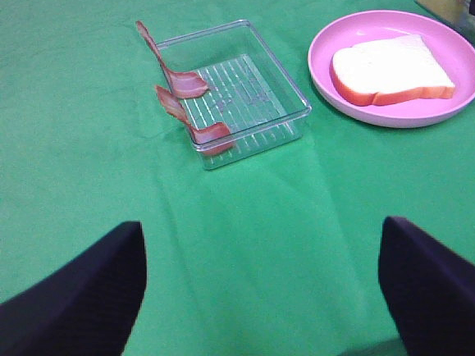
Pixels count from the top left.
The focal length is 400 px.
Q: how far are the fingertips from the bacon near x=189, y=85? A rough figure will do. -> 43 cm
